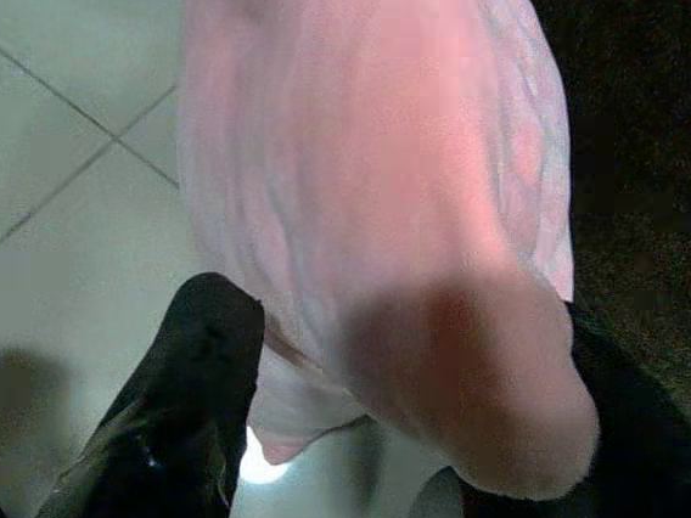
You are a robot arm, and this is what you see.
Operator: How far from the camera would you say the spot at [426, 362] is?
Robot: 61 millimetres
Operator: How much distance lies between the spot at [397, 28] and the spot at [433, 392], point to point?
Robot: 48 millimetres
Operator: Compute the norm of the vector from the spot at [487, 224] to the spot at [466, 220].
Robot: 3 millimetres
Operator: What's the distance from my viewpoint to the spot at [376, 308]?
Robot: 66 millimetres
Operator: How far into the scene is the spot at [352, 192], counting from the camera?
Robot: 66 millimetres
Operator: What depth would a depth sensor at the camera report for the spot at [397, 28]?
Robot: 67 millimetres
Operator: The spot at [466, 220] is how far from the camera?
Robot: 60 millimetres
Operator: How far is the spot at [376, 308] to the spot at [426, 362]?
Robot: 10 millimetres
